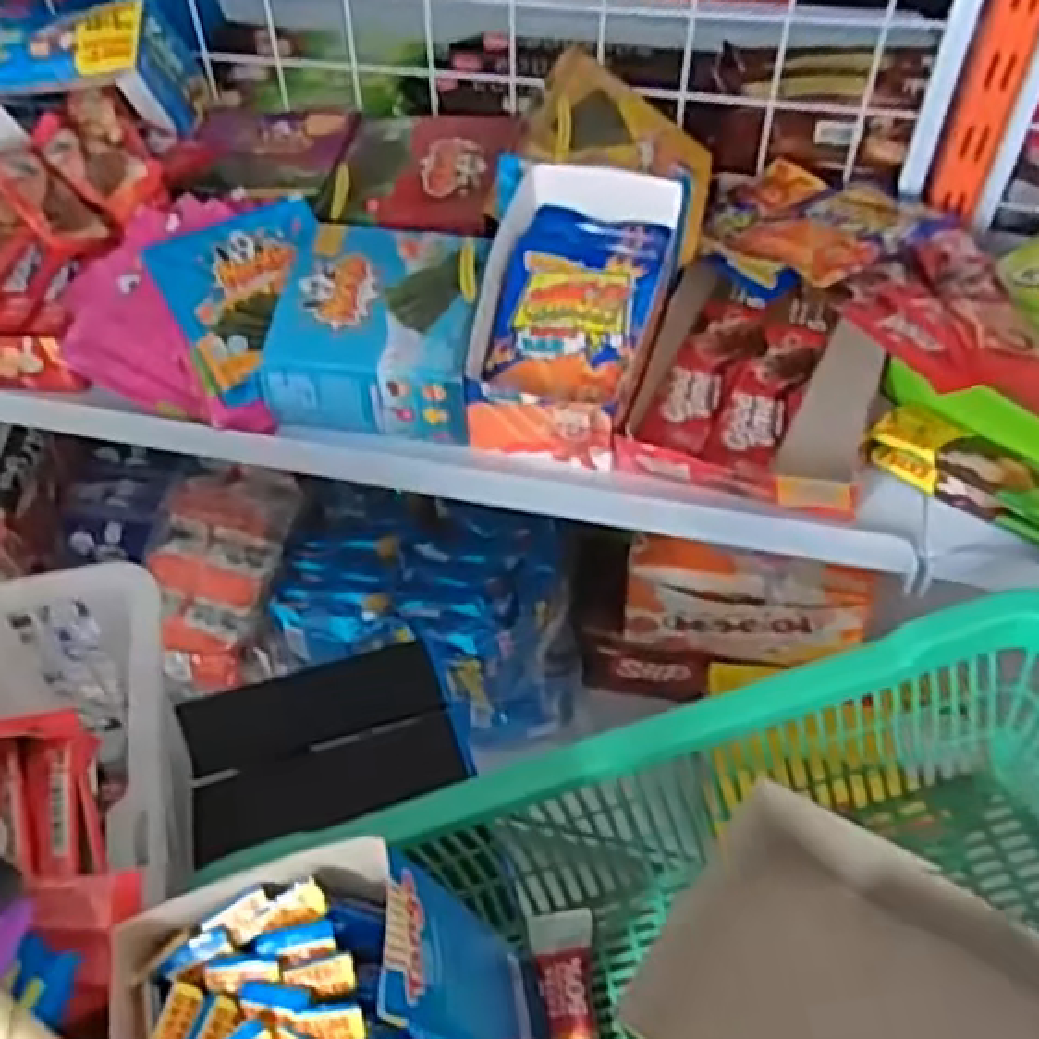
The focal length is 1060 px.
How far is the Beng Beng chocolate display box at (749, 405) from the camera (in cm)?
66.7
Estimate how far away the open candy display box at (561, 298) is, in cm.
65.6
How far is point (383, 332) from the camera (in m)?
0.660
